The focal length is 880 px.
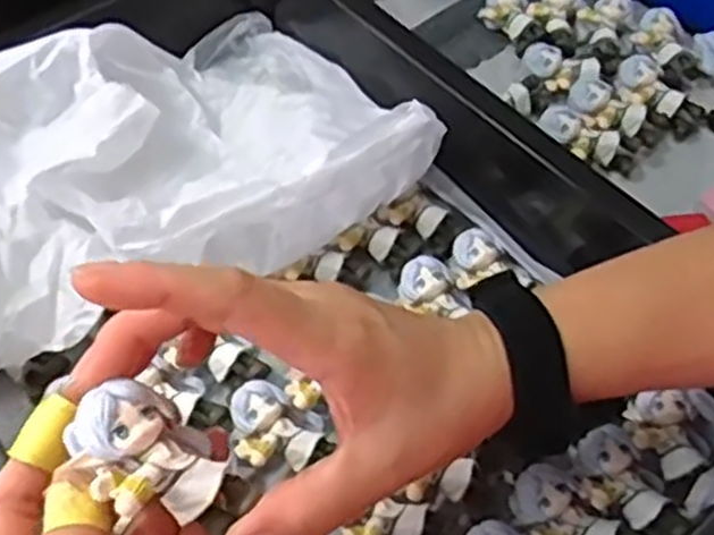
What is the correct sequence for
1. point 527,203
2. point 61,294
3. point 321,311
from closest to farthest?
point 321,311
point 61,294
point 527,203

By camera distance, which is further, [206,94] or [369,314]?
[206,94]

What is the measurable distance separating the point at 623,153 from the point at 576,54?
0.090m

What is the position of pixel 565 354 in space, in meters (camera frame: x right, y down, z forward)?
(0.078, 0.032, 0.323)

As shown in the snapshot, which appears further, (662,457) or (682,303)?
(662,457)

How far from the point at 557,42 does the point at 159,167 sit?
0.890ft

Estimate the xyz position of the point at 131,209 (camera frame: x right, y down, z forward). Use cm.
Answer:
(-11.5, -3.0, 46.5)

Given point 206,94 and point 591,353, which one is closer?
point 591,353

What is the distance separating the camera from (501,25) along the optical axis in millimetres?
597

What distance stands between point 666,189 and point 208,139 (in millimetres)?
275

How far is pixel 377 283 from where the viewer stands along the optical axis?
49.5cm

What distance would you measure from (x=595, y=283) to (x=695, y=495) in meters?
0.131

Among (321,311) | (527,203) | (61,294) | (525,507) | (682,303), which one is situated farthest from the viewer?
(527,203)

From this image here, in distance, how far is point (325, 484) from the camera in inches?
11.09

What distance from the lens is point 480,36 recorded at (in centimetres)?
60.6

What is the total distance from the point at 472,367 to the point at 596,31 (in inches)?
13.75

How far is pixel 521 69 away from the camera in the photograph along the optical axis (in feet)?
1.843

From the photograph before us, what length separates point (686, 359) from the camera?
31.6 cm

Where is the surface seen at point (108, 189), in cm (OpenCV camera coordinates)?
(-13.6, -4.3, 50.1)

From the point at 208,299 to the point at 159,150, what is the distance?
0.263 meters

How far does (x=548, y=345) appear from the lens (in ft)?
1.063

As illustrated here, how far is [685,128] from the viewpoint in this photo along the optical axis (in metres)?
0.533

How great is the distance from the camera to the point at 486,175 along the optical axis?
507mm
